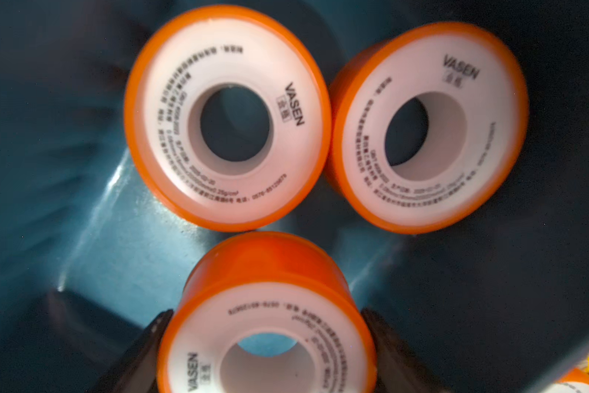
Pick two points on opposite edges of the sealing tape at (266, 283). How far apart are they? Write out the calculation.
Real size ≈ 5.6 cm
Edges: (171, 321), (363, 321)
Size in pixels = 363 − 171 = 192 px
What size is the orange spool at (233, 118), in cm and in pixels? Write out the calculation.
Real size ≈ 7.0 cm
Edges: (124, 118), (330, 118)
Size in pixels = 330 − 124 = 206 px
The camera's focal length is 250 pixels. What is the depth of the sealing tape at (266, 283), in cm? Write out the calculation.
Depth = focal length × real size / size in pixels = 250 × 5.6 / 192 = 7.3 cm
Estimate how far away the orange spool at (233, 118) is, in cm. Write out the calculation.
Depth = focal length × real size / size in pixels = 250 × 7.0 / 206 = 8.5 cm
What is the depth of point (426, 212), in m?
0.100
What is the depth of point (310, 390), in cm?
7.7
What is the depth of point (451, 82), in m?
0.087
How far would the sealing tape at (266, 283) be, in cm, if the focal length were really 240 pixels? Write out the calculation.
Depth = focal length × real size / size in pixels = 240 × 5.6 / 192 = 7.0 cm
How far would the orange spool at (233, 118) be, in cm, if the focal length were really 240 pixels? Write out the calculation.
Depth = focal length × real size / size in pixels = 240 × 7.0 / 206 = 8.2 cm
